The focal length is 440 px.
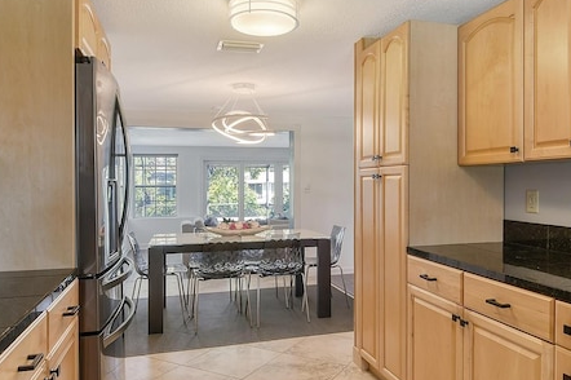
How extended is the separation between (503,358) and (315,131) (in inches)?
185

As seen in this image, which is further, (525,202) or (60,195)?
(525,202)

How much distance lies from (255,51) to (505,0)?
1.62 metres

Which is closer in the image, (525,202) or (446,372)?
(446,372)

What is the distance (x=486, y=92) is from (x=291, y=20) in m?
1.06

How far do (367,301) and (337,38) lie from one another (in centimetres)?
173

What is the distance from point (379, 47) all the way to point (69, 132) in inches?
70.2

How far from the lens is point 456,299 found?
75.5 inches

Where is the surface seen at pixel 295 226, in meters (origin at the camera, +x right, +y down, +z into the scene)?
(0.13, 0.49, 5.85)

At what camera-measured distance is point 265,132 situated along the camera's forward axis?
4799mm

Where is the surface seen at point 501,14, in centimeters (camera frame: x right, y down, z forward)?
(105, -85, 211)

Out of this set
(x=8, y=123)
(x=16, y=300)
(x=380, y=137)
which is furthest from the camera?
(x=380, y=137)

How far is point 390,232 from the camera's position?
8.17 ft

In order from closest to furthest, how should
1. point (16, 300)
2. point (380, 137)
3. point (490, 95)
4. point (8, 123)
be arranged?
1. point (16, 300)
2. point (8, 123)
3. point (490, 95)
4. point (380, 137)

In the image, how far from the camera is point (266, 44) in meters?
3.06

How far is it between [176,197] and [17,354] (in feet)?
27.7

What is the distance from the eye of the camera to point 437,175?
2.38 m

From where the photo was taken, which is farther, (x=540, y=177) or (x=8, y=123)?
(x=540, y=177)

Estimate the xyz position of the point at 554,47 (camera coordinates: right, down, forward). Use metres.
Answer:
(1.14, -0.60, 1.83)

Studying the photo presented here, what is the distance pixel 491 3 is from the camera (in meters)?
2.36

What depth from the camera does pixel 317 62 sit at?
137 inches

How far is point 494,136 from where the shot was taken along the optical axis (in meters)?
2.15

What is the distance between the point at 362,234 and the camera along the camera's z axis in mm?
2861
